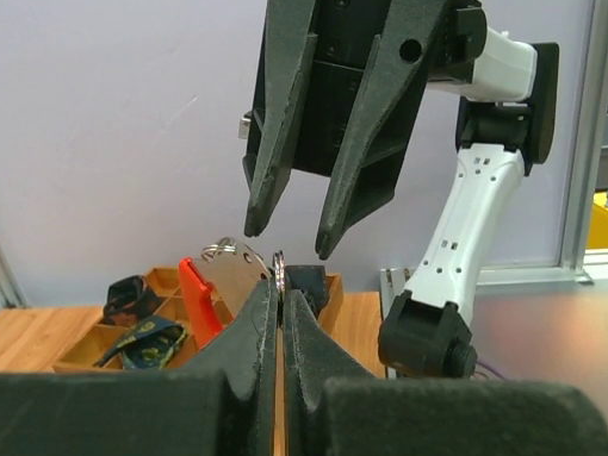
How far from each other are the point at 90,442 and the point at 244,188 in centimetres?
74.3

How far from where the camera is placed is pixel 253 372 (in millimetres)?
79

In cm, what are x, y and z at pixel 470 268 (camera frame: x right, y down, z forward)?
(16.3, 4.0, 46.4)

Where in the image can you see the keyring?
(198, 297)

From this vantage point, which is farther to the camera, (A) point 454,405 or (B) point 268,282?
(B) point 268,282

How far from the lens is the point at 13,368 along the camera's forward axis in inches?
27.02

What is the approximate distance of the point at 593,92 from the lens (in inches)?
25.22

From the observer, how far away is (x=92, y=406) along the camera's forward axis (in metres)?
0.03

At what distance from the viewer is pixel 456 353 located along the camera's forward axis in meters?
0.43

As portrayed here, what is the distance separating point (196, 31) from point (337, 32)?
542 millimetres

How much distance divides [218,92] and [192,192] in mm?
173

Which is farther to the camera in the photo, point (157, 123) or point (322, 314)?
point (157, 123)

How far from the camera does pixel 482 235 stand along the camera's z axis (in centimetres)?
47.6

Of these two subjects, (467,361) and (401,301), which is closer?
(467,361)

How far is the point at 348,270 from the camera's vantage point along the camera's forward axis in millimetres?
818

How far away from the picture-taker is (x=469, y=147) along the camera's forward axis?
1.704 feet

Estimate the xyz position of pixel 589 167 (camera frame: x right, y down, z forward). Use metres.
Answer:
(0.409, -0.087, 0.683)

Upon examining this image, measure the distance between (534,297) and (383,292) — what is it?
22.2cm
